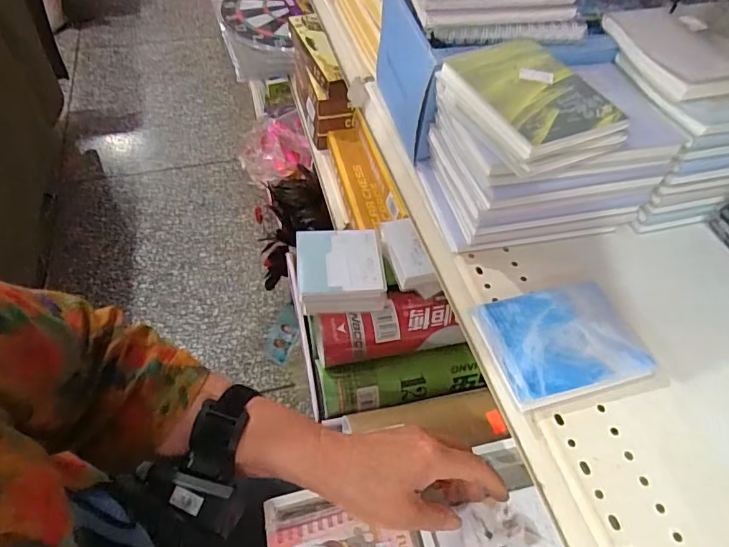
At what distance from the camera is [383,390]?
519mm

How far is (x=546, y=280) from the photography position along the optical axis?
383 millimetres

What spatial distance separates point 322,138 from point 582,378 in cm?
57.1

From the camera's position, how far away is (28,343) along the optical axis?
0.929 ft

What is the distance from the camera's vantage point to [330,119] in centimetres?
74.6

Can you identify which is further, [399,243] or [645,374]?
[399,243]

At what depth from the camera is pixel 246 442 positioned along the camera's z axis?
1.148ft

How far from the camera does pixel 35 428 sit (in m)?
0.282

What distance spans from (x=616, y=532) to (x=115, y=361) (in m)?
0.334

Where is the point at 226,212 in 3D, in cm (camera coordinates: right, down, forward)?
(-41.0, -18.0, 144.0)

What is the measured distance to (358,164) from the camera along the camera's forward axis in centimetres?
71.4

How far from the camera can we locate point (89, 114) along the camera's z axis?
5.265 feet

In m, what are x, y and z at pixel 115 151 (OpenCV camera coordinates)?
(-0.816, -0.400, 1.571)

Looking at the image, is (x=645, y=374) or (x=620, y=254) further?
(x=620, y=254)

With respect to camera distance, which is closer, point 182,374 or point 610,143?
point 610,143

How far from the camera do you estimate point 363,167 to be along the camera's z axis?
710mm

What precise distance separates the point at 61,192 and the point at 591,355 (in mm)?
1552

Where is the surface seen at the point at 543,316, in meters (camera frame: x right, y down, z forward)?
(0.123, 0.030, 0.348)

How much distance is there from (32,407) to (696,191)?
48.3 cm

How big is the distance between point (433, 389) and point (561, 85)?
328mm

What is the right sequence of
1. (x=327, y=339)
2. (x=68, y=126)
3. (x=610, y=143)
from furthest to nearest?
1. (x=68, y=126)
2. (x=327, y=339)
3. (x=610, y=143)

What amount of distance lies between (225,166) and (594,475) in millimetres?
1449

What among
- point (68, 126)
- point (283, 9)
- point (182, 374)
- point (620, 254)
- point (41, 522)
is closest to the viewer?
point (41, 522)
